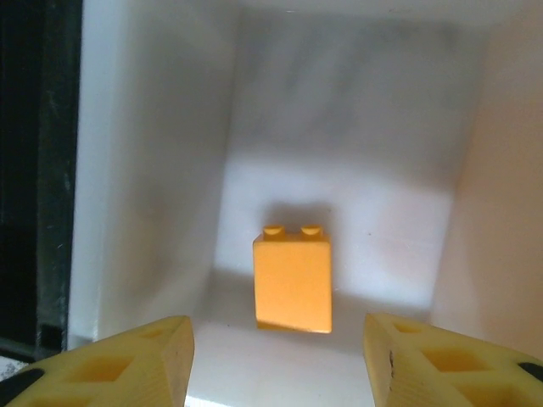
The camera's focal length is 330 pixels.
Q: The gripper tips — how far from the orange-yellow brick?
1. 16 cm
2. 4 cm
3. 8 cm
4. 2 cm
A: 2
